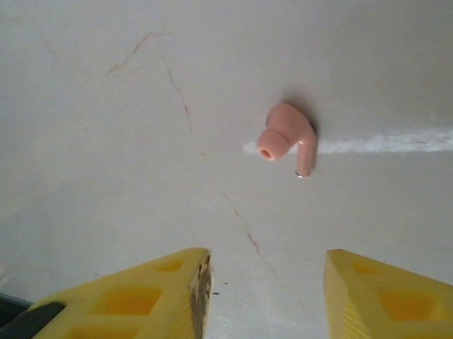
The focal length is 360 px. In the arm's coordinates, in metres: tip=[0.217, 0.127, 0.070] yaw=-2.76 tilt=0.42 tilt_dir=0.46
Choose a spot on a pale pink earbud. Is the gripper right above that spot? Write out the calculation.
Pale pink earbud: pixel (289, 127)
Going straight down, the gripper lands at: (330, 154)
Offset right in the image ≈ -0.014 m
Offset up in the image ≈ 0.014 m
Image right, in the arm's axes = (cos(yaw), sin(yaw)) = (cos(-2.76), sin(-2.76)) = (-0.928, -0.372)
Image up, in the arm's axes = (-sin(yaw), cos(yaw)) = (0.372, -0.928)
Move = offset right · image right + offset up · image up = -0.014 · (-0.928, -0.372) + 0.014 · (0.372, -0.928) = (0.018, -0.008) m
New position = tip + move = (0.217, 0.127) + (0.018, -0.008) = (0.235, 0.119) m
Distance to move = √(0.018² + (-0.008)²) = 0.01970 m
Lined up (within 0.02 m)? 0.01970 < 0.02, so yes
